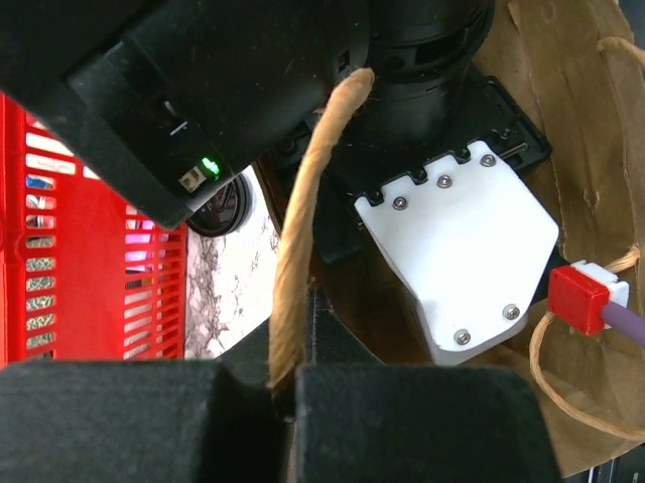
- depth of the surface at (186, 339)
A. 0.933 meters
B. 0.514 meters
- B.
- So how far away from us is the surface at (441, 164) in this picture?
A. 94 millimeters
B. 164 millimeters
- B.
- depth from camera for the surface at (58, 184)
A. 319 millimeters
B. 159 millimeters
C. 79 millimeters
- A.
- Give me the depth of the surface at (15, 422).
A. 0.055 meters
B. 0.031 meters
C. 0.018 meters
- B.
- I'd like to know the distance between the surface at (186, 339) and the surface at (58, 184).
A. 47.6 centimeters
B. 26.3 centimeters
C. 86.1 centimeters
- B.
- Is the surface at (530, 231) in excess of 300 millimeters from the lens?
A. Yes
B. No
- B.
